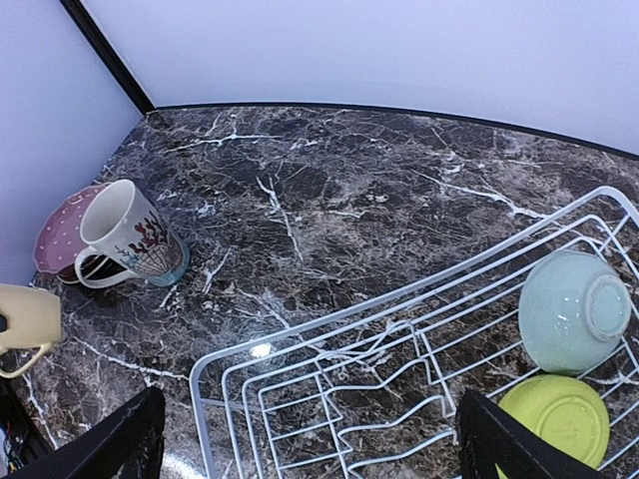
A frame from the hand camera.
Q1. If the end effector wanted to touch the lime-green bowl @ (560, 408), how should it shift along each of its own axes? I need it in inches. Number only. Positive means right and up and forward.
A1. (7.3, -4.2, 2.1)

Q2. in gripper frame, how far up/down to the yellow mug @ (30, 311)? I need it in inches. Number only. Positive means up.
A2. -4.6

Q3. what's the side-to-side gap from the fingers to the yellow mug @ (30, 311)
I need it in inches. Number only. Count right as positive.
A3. -12.9

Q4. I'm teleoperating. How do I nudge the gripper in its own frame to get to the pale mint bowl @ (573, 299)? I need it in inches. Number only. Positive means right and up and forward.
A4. (8.1, -1.8, 4.3)

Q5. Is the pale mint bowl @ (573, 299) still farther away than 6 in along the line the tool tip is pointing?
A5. no

